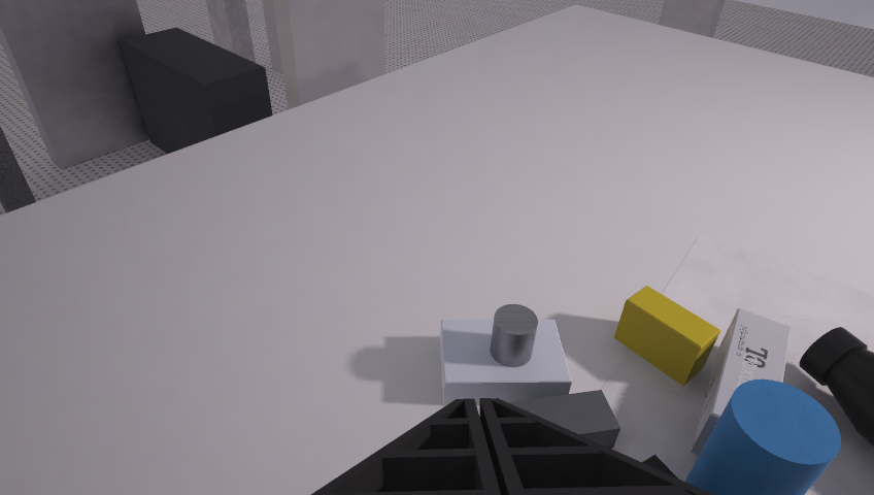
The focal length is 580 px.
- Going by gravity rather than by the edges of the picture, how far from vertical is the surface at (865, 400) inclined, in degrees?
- 18 degrees.
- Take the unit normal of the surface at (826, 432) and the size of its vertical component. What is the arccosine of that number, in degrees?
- 0 degrees.
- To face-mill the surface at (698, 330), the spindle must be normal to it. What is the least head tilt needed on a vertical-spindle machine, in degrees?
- 0 degrees.
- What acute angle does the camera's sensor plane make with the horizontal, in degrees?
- 52 degrees.
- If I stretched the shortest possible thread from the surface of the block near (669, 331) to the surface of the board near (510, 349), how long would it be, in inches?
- 1.5 inches.
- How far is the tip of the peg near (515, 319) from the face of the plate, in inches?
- 0.9 inches.
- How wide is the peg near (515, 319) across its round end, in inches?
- 0.9 inches.
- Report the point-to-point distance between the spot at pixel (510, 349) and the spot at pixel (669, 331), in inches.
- 3.5 inches.
